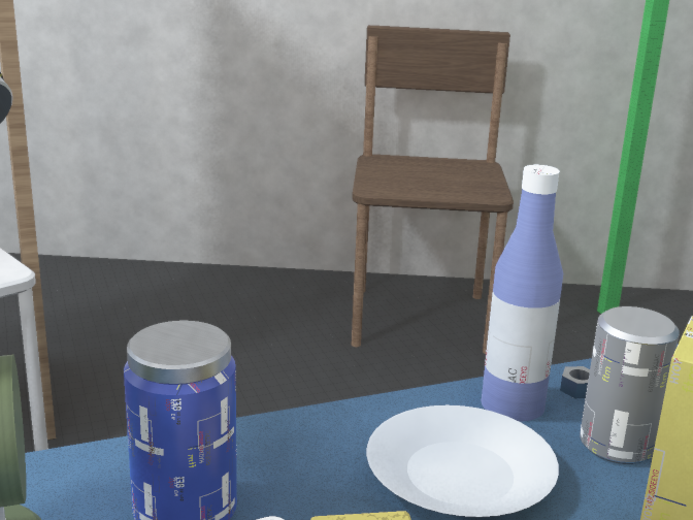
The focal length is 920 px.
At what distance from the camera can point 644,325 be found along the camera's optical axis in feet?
2.473

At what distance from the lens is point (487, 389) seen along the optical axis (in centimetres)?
84.7

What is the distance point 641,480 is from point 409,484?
19.8 centimetres

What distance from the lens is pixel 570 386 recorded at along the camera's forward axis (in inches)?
34.64

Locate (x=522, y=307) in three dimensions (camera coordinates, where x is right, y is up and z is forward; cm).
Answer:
(15.3, -4.2, 79.5)

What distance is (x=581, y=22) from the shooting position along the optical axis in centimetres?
279.5

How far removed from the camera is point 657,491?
1.966ft

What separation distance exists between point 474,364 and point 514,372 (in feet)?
5.805

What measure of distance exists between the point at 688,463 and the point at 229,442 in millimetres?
314

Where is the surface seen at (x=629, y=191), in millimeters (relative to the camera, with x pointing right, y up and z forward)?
(852, 206, 2741)

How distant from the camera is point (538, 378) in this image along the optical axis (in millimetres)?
825

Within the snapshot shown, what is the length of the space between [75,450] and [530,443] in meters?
0.383

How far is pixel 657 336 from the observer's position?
2.412ft

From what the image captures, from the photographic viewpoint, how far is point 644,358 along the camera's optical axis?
737 mm

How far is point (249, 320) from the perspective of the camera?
2774 mm

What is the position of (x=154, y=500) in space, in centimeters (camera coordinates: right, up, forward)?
(-13.7, -17.2, 65.6)

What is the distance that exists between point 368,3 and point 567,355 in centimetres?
121.8
